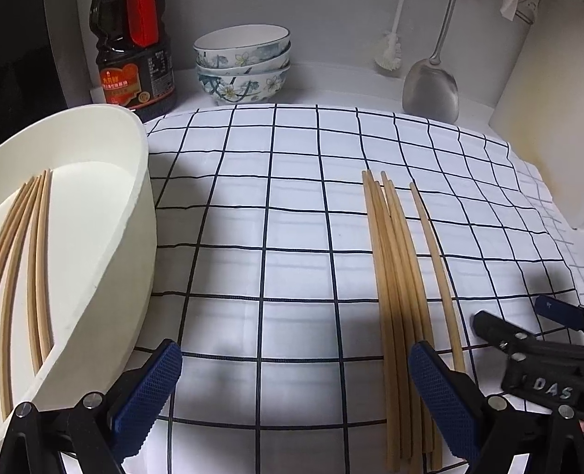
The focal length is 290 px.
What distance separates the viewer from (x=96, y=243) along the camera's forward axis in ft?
0.53

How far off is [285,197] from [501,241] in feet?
0.69

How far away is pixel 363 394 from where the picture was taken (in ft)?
0.45

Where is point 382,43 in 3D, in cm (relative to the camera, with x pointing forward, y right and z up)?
(33.3, 13.1, 29.1)

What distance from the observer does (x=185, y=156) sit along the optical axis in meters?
0.26

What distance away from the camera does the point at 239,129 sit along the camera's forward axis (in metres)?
0.28

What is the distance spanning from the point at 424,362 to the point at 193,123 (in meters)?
0.30

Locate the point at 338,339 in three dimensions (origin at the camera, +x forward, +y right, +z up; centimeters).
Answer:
(15.7, 2.7, -6.0)

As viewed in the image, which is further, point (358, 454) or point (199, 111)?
point (199, 111)

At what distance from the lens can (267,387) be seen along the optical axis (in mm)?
136

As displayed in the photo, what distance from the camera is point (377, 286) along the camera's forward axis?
182 mm

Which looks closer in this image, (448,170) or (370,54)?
(448,170)

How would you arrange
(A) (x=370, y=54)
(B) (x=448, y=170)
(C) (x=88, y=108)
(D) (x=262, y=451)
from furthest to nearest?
1. (A) (x=370, y=54)
2. (B) (x=448, y=170)
3. (C) (x=88, y=108)
4. (D) (x=262, y=451)

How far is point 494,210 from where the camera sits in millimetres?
247

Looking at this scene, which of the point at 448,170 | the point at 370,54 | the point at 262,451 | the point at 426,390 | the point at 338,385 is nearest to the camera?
the point at 426,390

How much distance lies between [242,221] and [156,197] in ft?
0.28

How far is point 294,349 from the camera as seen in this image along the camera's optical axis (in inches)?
5.98

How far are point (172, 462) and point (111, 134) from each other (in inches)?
9.10

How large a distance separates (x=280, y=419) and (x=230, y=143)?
244 mm

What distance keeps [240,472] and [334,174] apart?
23.9cm

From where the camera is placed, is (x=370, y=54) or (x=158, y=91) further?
(x=370, y=54)

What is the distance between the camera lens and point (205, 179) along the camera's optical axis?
23.7 cm

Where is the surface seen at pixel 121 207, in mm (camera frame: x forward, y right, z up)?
(181, -125, 24)
